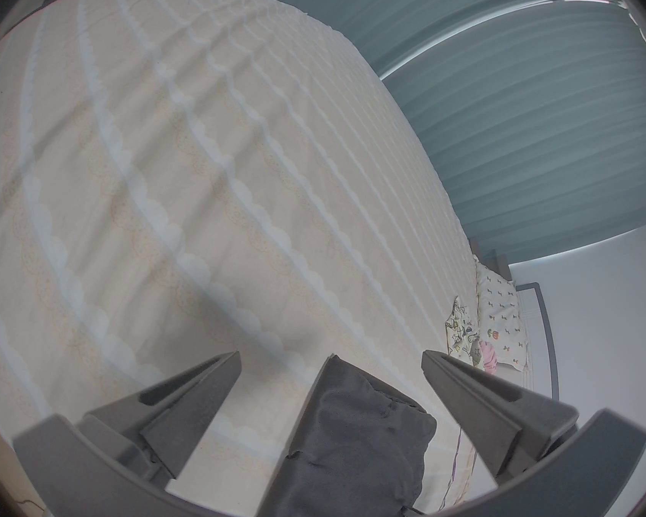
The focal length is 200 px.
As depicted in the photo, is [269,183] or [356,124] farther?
[356,124]

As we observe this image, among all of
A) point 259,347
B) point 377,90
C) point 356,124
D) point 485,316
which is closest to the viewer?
point 259,347

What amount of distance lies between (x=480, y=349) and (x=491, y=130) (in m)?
1.316

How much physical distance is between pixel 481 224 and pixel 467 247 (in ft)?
1.542

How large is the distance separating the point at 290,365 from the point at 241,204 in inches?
5.90

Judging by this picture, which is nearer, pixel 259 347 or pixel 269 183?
pixel 259 347

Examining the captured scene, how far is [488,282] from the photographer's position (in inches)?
40.80

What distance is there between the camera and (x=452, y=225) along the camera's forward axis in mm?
875

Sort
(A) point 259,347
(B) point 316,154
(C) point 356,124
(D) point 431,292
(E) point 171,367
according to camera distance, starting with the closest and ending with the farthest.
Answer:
(E) point 171,367 → (A) point 259,347 → (B) point 316,154 → (C) point 356,124 → (D) point 431,292

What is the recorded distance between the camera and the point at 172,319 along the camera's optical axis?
0.110 m

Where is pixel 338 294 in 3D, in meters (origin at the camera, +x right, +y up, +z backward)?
(0.017, -0.041, -0.222)

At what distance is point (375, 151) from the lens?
0.403 metres

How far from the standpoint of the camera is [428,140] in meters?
1.133

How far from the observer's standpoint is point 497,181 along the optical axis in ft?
3.421

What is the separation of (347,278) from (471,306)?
3.014 feet

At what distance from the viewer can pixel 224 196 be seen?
0.512ft

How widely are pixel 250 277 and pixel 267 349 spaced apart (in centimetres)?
6.1

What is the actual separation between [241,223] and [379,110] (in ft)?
2.129

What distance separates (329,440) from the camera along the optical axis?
5.63 inches

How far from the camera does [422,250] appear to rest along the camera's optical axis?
0.446 metres

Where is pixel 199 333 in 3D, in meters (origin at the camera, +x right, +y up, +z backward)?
(-0.087, -0.052, -0.121)

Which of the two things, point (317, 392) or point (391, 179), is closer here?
point (317, 392)

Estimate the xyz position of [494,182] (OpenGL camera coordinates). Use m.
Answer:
(1.202, 0.541, -1.059)
